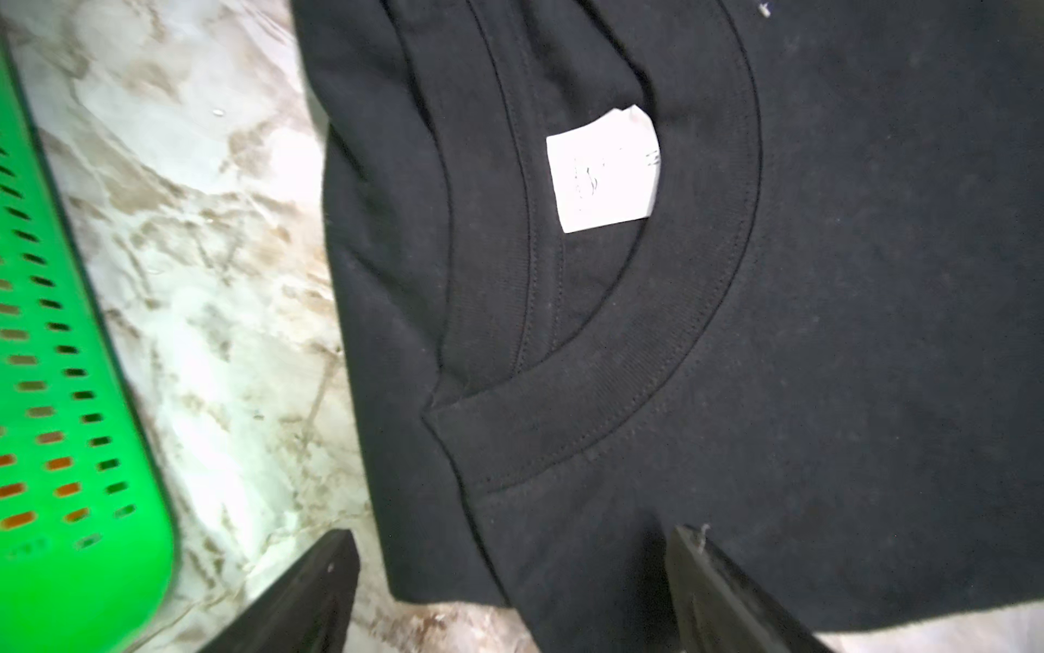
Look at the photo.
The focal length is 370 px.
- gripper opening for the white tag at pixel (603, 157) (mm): 35
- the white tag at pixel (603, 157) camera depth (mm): 119
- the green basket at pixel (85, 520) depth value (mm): 107
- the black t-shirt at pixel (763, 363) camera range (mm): 107
